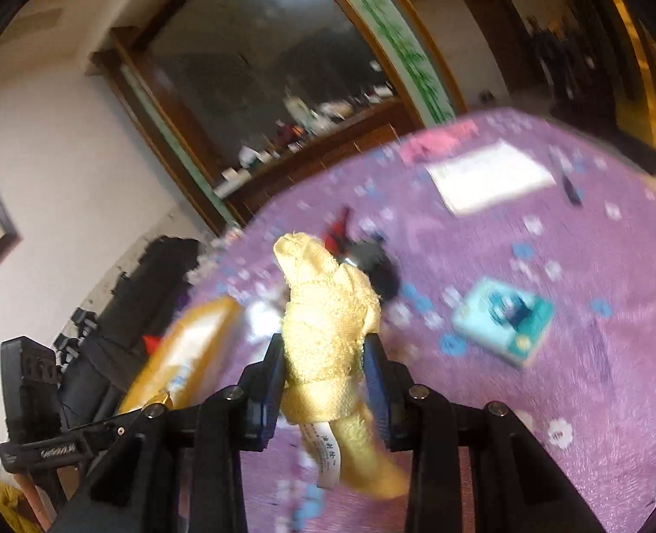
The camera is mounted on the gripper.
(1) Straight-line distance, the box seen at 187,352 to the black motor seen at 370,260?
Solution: 0.369 metres
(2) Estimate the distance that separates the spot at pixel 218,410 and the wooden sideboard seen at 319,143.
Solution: 1.352 metres
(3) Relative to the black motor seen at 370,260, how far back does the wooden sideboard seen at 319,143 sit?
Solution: 0.990 metres
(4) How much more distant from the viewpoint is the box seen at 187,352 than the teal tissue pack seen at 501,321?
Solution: 0.252 metres
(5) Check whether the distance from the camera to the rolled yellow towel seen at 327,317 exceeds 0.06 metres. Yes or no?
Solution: yes
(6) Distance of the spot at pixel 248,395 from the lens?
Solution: 0.076 metres
